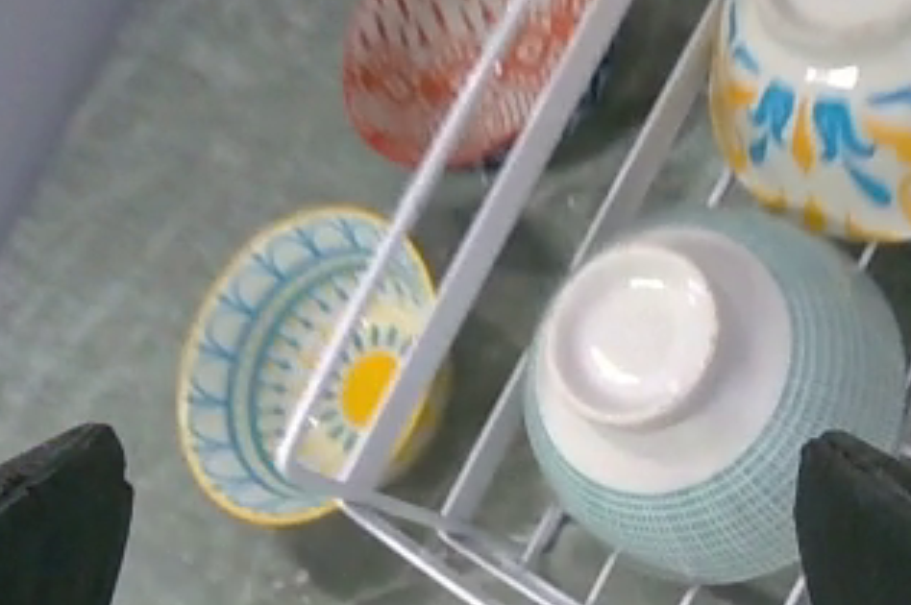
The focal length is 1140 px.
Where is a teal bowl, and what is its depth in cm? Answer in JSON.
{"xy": [713, 396], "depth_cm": 28.4}
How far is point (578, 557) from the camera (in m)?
0.396
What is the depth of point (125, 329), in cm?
56.7
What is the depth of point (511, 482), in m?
0.420
